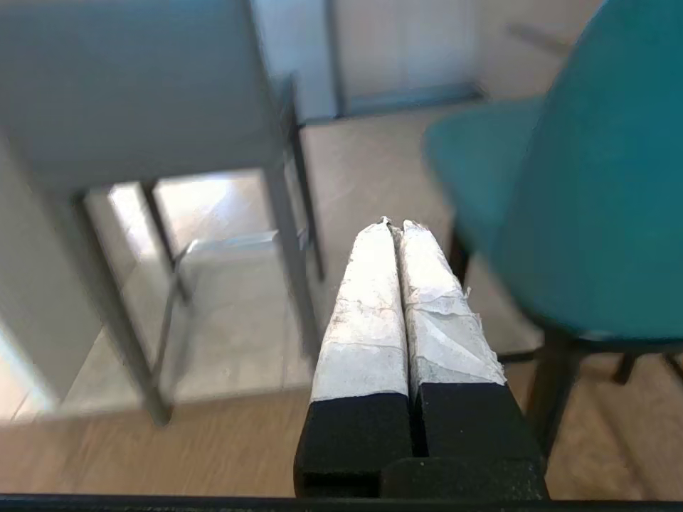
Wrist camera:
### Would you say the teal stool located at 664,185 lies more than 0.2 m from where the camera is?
yes

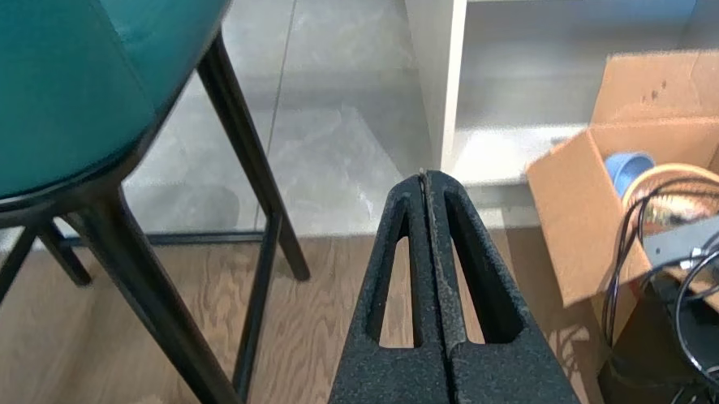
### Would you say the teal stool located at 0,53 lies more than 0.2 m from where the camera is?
yes

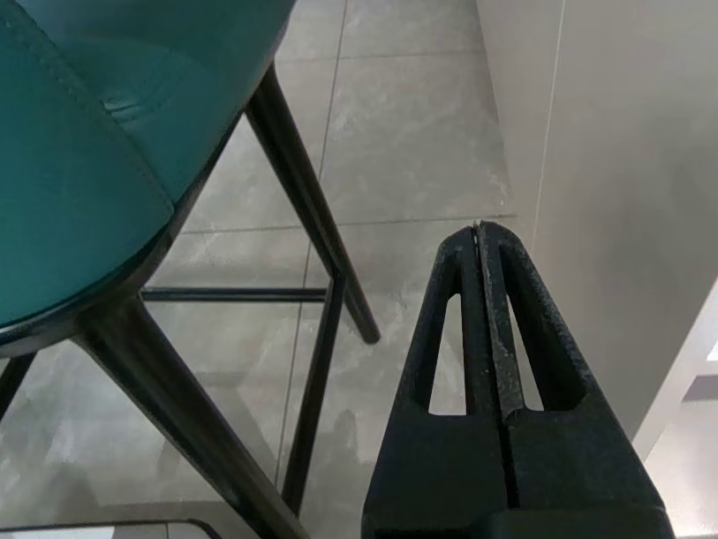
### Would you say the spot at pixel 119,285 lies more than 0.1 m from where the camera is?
yes

